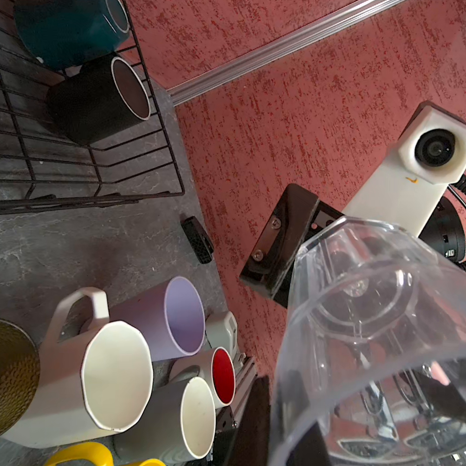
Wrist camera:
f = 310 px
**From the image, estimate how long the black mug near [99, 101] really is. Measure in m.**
0.121 metres

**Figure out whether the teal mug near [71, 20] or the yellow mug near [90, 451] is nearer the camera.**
the yellow mug

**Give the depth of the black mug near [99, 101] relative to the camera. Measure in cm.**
39.7 centimetres

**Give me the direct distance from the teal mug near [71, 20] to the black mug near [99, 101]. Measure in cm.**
9.7 centimetres

